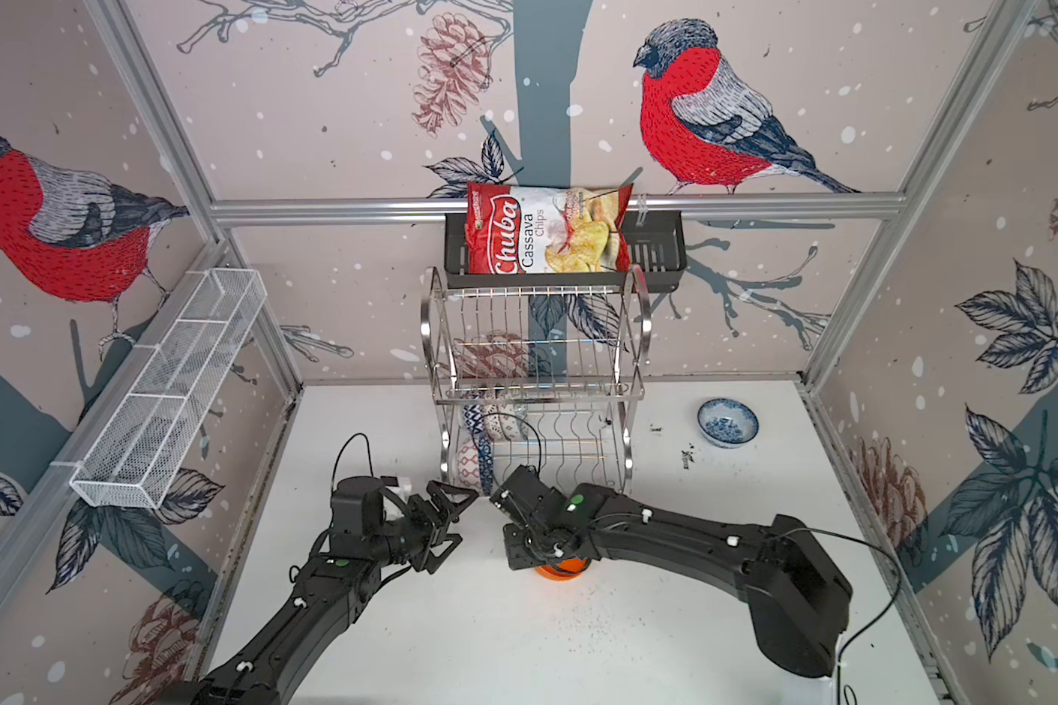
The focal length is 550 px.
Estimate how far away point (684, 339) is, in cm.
122.2
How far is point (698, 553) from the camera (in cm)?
53.2
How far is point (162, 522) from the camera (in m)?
0.854
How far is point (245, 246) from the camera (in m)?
1.036
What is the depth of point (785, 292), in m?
1.122
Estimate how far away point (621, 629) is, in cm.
88.1
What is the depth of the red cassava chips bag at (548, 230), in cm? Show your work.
Endpoints: (548, 183), (548, 276)
Physical size ≈ 14.6 cm
Size in pixels = 276 - 183 = 93 px
Depth = focal length * physical size / size in pixels = 550 * 14.6 / 93 = 86.3 cm
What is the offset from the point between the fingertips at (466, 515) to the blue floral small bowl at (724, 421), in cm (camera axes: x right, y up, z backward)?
51.0, 14.9, -29.6
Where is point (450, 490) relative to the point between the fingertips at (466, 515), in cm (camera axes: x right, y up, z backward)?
-1.9, 4.6, 5.2
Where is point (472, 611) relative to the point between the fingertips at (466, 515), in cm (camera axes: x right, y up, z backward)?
0.4, -16.7, -5.2
